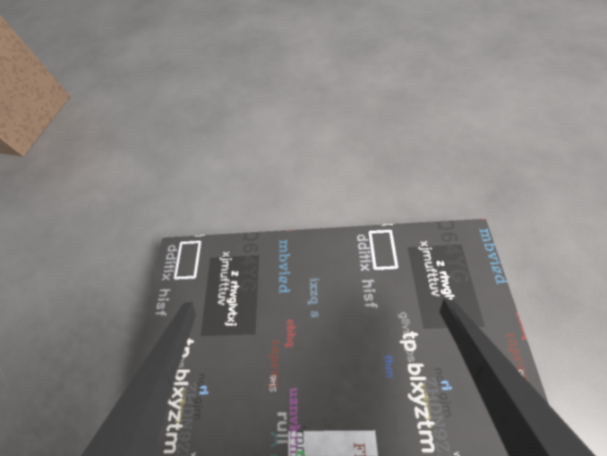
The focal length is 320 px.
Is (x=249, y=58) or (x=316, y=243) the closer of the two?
(x=316, y=243)

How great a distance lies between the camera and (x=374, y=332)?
153 millimetres

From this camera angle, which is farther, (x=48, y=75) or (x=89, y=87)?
(x=89, y=87)

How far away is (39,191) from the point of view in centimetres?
23.3

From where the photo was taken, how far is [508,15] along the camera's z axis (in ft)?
0.934

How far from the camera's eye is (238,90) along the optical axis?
0.268 meters

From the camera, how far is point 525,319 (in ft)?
0.540

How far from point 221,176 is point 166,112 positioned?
90mm

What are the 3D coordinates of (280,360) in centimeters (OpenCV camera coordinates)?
(-1.1, 6.3, 15.0)

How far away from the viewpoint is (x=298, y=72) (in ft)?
0.894

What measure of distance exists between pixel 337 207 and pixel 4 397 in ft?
0.703

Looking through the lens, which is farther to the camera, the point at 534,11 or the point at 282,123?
the point at 534,11

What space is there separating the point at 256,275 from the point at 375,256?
65 mm

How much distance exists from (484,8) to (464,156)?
17.9cm

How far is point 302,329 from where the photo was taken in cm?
15.6

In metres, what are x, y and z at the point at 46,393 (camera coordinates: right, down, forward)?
(-0.138, 0.089, 0.166)

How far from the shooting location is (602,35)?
0.262 metres
